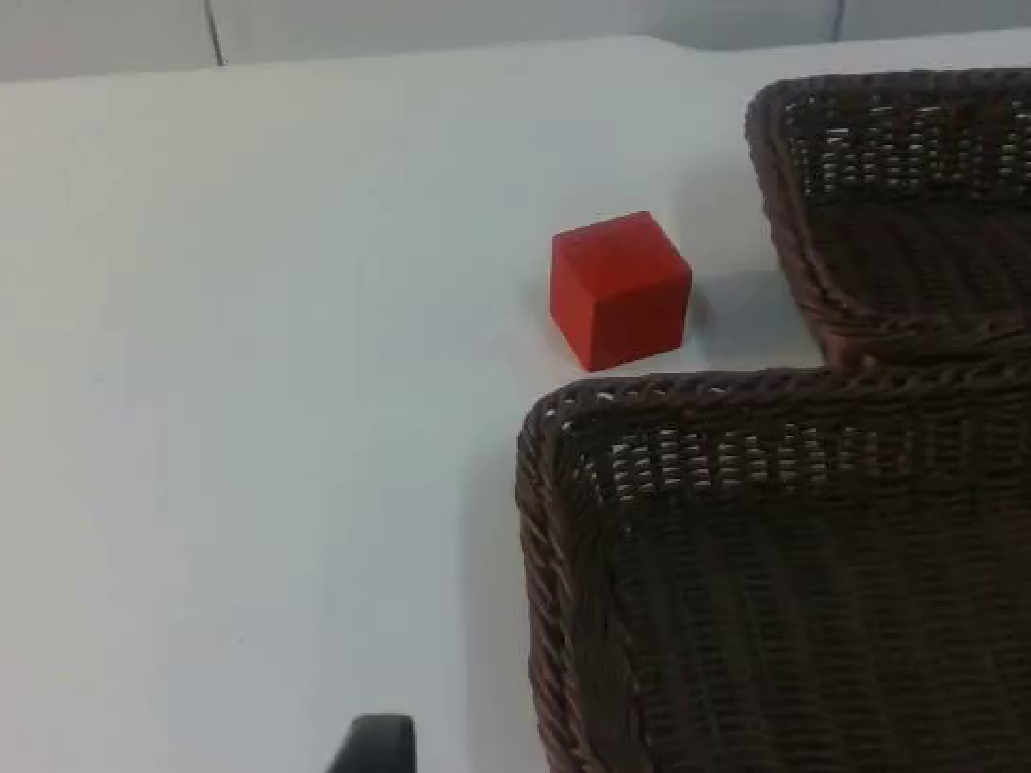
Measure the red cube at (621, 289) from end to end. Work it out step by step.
Real size: about 7.0 cm
Endpoints: (550, 310), (688, 270)
Apparent size = sqrt((688 - 550)^2 + (310 - 270)^2) = 144 px
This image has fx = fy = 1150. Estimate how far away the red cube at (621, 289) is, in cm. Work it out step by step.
Distance from the camera = focal length * real size / apparent size = 1150 * 7.0 / 144 = 55.9 cm
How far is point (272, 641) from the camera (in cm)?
46.0
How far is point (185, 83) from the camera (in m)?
0.723
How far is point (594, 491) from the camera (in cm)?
47.0
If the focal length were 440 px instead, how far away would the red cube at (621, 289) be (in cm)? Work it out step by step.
Distance from the camera = focal length * real size / apparent size = 440 * 7.0 / 144 = 21.4 cm
